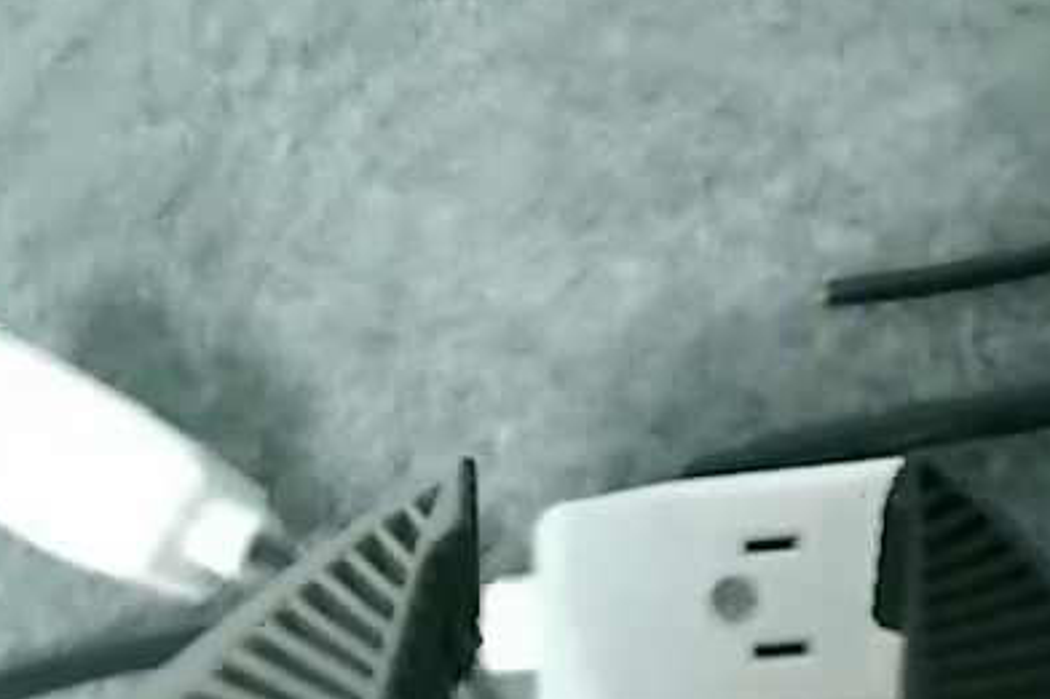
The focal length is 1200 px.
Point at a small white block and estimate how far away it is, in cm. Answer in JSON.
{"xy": [52, 453], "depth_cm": 16.2}
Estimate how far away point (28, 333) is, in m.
0.203
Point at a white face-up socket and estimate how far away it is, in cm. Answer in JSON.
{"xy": [719, 601], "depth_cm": 14.1}
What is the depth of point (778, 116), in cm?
18.4
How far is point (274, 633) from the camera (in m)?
0.097
